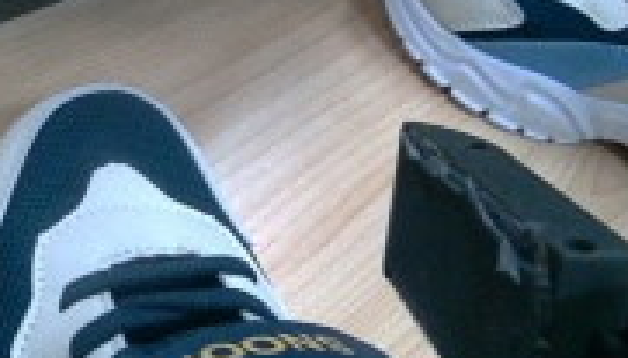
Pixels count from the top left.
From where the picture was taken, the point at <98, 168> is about 181 mm away.
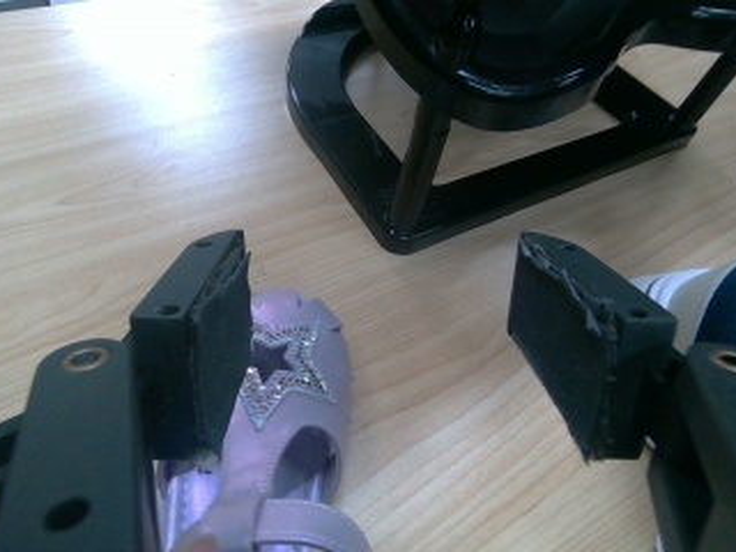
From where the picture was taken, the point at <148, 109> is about 309 mm away.
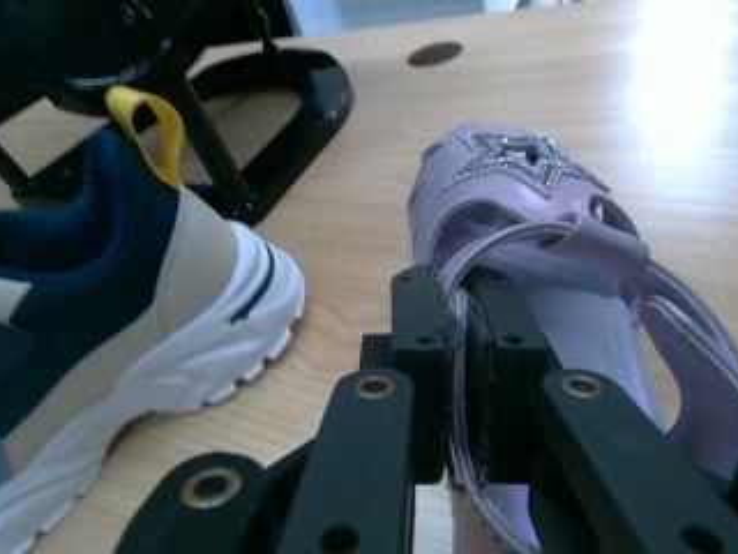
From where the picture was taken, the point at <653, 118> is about 273 mm away.
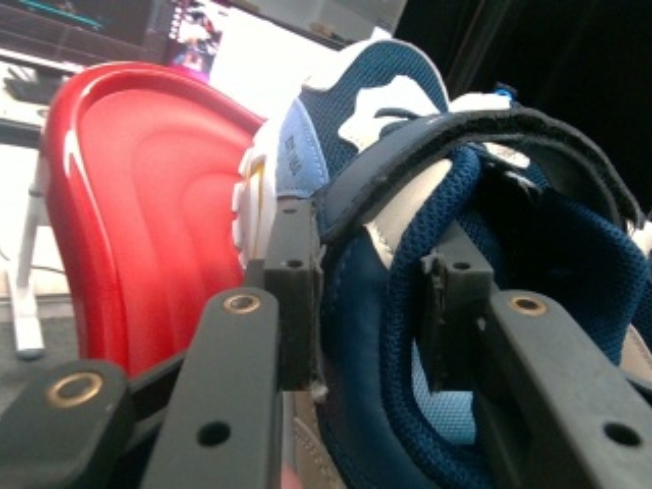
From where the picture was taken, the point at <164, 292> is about 184 mm away.
